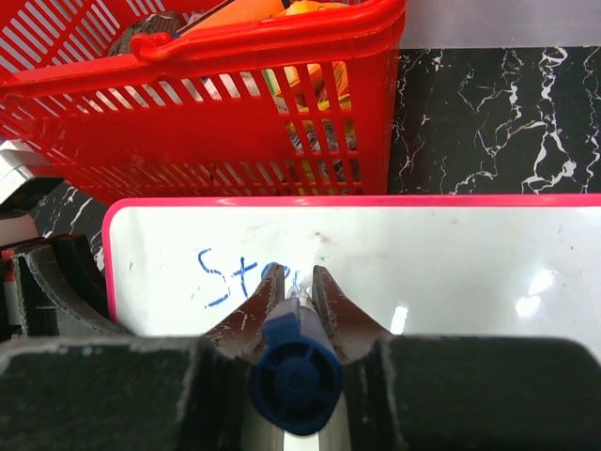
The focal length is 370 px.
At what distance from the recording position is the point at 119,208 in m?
0.248

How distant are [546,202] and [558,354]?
157mm

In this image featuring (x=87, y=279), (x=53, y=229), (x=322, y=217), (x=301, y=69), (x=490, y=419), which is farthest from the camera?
(x=53, y=229)

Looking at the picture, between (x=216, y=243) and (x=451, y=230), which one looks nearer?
(x=451, y=230)

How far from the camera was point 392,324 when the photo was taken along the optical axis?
7.65 inches

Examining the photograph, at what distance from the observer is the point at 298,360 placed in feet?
0.215

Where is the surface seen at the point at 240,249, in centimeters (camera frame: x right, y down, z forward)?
(-3.8, 1.2, 22.0)

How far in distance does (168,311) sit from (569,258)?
0.228 metres

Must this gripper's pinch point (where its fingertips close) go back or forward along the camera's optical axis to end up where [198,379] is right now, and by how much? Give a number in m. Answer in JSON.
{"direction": "back", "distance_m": 0.113}

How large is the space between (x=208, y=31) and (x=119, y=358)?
0.217 m

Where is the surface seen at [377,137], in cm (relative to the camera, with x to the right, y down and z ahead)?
(5.5, -7.0, 27.8)

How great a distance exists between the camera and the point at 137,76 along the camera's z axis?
0.790 feet

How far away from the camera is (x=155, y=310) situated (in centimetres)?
24.8

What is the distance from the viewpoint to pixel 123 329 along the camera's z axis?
254 millimetres

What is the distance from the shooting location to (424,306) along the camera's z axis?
0.187 metres

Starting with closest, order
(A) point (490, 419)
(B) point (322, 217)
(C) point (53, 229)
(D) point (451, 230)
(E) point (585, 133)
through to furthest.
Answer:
(A) point (490, 419) < (D) point (451, 230) < (B) point (322, 217) < (E) point (585, 133) < (C) point (53, 229)

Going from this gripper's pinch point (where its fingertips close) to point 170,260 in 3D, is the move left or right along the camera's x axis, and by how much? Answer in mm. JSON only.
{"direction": "left", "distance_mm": 85}

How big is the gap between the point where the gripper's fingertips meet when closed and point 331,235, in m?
0.056

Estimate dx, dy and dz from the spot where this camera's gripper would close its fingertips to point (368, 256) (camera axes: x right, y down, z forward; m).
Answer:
(0.036, -0.005, 0.045)

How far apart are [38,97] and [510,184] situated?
43.2 cm

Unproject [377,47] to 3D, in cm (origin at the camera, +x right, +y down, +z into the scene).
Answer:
(3.8, -9.6, 19.3)

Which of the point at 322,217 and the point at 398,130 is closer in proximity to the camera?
the point at 322,217

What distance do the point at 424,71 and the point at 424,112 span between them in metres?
0.074

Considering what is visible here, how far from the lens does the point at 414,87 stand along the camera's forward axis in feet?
1.562

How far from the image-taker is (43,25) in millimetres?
438

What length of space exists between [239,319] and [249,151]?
0.249 metres

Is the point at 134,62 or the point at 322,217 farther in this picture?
the point at 134,62
